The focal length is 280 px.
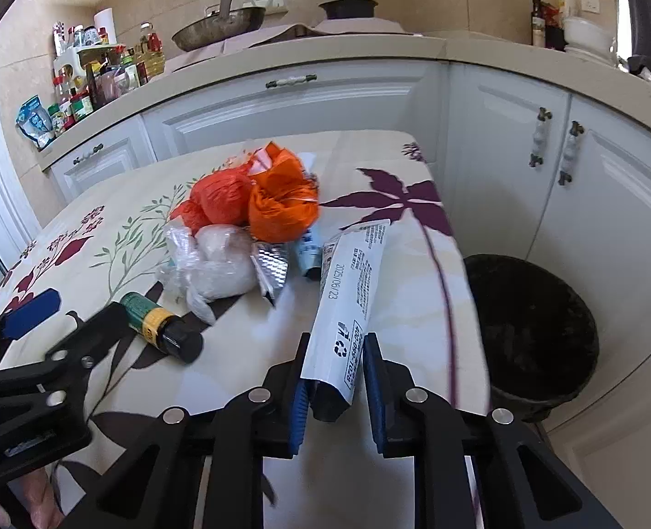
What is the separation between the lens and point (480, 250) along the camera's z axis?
70.3cm

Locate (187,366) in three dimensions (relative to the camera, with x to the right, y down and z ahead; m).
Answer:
(-0.079, 0.057, 0.139)

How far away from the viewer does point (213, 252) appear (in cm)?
16.2

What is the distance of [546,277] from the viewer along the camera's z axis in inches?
14.77

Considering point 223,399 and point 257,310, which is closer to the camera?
point 223,399

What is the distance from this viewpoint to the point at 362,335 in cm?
11.5

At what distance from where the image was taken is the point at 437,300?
151mm

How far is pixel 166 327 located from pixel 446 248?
18.3 cm

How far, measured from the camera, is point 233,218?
0.592 ft

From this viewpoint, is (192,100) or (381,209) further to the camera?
(192,100)

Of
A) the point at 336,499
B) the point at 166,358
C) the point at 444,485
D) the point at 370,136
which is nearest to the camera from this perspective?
the point at 444,485

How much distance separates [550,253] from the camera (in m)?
0.428

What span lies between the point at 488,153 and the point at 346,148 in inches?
16.94

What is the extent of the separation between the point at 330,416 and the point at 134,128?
31.25 inches

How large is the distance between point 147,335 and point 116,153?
0.735 metres

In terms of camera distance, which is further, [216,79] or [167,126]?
[167,126]

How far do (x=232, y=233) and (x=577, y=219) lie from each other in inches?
20.59

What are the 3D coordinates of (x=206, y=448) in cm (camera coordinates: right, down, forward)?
(-3.5, 5.2, 6.3)

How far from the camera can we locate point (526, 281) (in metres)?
0.404

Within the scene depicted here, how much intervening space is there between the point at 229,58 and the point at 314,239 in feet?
1.966

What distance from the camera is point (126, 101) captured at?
1.613ft

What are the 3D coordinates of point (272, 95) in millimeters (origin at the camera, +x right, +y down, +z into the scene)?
(-133, -411, 592)

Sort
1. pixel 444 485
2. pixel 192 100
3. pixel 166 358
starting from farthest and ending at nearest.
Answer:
pixel 192 100 > pixel 166 358 > pixel 444 485
